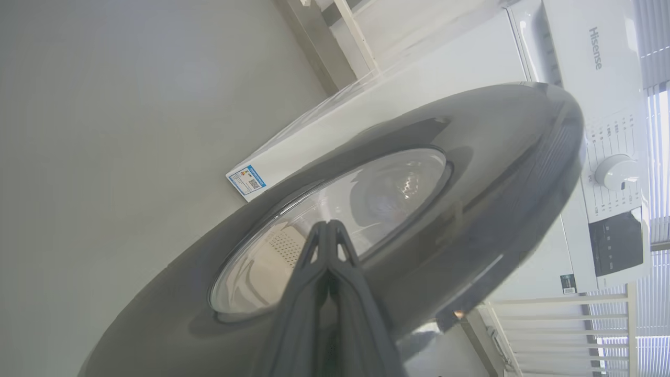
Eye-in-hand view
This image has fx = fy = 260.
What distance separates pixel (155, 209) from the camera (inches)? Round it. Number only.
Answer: 22
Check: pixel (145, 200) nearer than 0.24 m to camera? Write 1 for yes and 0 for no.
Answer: 0
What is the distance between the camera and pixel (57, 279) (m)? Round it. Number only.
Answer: 0.40
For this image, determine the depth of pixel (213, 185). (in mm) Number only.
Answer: 684
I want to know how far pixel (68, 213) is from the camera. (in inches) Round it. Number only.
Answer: 17
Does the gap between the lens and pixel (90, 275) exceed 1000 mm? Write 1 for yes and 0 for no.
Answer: 0
